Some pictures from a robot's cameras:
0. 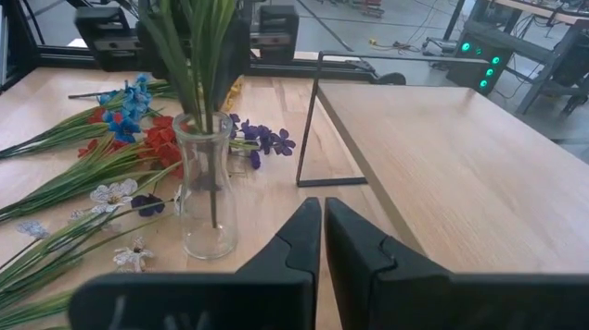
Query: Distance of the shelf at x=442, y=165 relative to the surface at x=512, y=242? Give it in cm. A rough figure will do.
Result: 7 centimetres
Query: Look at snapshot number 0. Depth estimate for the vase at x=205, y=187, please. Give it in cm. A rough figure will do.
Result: 26 centimetres
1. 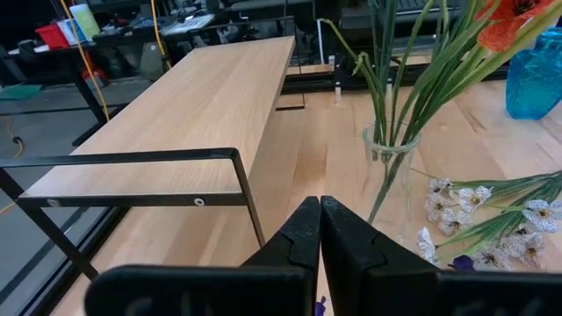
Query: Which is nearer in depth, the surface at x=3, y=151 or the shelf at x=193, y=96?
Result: the shelf at x=193, y=96
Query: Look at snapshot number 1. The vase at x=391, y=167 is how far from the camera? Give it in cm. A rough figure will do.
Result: 24 centimetres
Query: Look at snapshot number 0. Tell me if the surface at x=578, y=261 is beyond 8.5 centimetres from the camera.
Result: yes
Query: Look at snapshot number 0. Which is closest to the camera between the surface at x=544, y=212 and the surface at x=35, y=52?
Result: the surface at x=544, y=212
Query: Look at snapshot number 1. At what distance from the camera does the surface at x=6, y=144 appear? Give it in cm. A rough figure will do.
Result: 254 centimetres
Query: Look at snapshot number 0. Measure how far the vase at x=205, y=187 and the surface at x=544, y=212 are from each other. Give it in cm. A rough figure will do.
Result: 25 centimetres
